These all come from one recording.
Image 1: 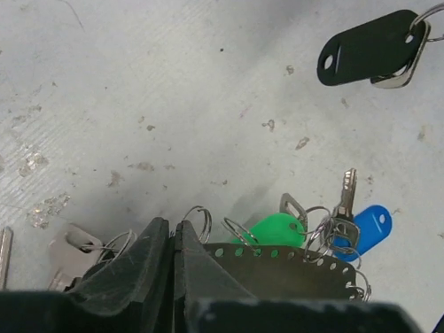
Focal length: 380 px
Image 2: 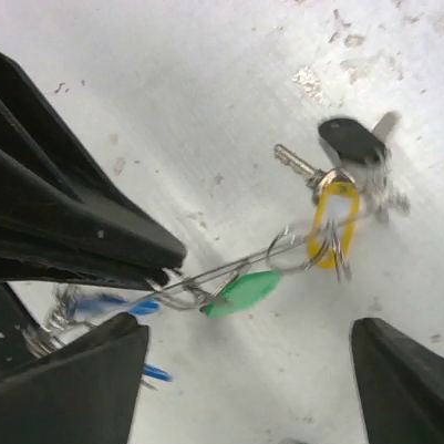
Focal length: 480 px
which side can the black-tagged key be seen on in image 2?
right
